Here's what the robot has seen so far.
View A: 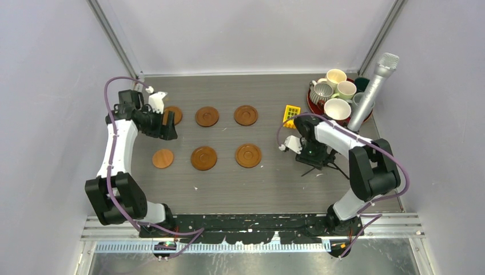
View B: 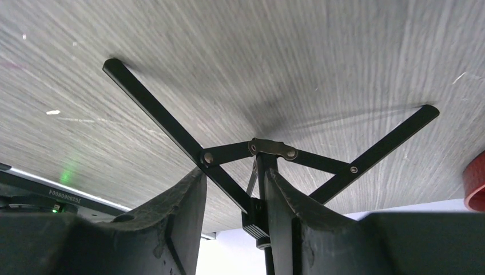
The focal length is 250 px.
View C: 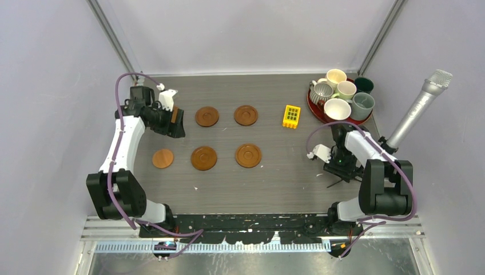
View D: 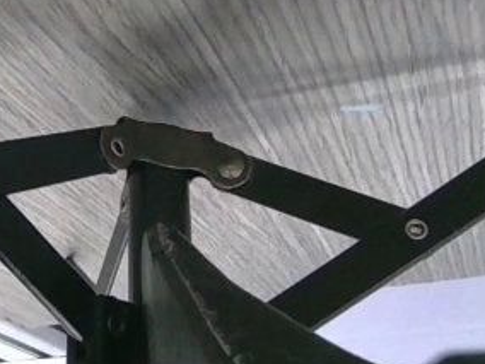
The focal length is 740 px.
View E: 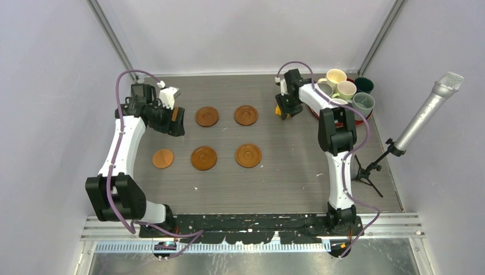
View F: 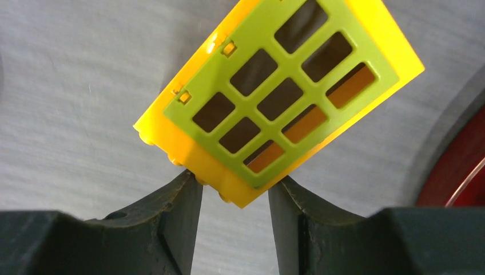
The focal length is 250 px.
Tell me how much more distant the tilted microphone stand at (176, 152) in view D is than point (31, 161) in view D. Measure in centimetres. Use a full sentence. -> With point (31, 161) in view D set to zero depth, the tilted microphone stand at (176, 152) in view D sits at 2.2 centimetres.
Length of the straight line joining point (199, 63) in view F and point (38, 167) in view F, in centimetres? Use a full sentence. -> Measured point to point, point (199, 63) in view F and point (38, 167) in view F are 13.1 centimetres apart.
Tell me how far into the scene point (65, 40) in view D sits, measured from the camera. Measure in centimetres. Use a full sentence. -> The distance from the camera to point (65, 40) in view D comes out to 14.9 centimetres.
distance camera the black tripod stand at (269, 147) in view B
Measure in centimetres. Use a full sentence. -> The estimated depth of the black tripod stand at (269, 147) in view B from the camera is 15.4 centimetres.
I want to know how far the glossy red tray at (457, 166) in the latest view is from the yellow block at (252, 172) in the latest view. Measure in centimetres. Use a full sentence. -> The distance from the glossy red tray at (457, 166) in the latest view to the yellow block at (252, 172) in the latest view is 11.2 centimetres.
